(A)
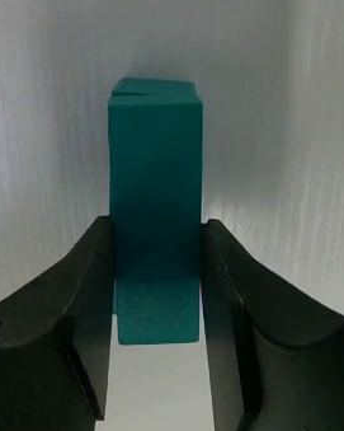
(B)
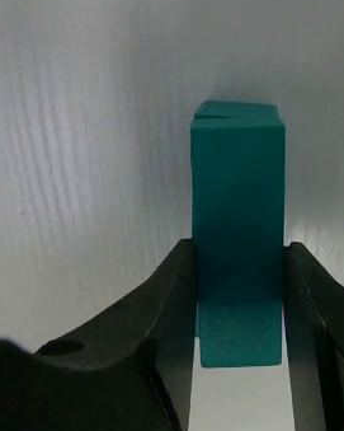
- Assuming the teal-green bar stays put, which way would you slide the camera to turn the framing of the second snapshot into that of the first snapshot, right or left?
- right
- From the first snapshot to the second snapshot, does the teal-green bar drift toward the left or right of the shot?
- right
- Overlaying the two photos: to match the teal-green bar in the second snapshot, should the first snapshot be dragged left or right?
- right
